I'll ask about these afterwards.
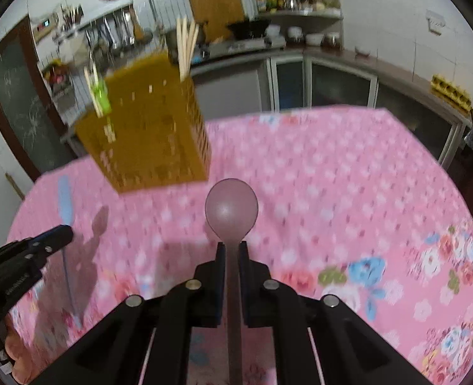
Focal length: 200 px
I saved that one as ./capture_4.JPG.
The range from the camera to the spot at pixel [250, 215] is 5.1 inches.
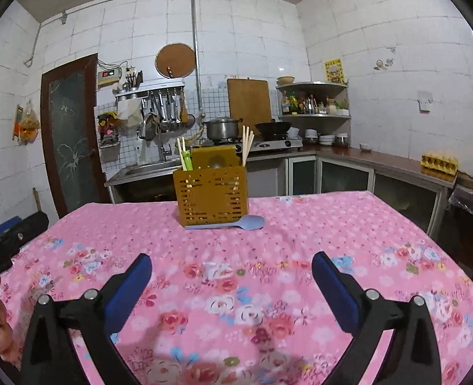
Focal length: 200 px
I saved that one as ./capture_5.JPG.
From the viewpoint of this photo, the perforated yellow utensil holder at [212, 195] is 15.9 inches away.
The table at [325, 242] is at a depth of 12.8 inches.
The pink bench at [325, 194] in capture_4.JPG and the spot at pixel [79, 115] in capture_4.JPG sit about 55.6 inches from each other.
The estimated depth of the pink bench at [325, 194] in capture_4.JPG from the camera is 8.2 inches.
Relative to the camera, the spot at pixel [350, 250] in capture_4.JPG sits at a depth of 6.2 inches.
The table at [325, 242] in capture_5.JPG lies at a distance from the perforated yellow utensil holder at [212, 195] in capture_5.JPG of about 9.6 inches.
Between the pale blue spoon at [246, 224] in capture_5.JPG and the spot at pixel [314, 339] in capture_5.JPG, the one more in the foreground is the spot at pixel [314, 339] in capture_5.JPG.
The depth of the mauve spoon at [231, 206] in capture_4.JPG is 5.0 inches.
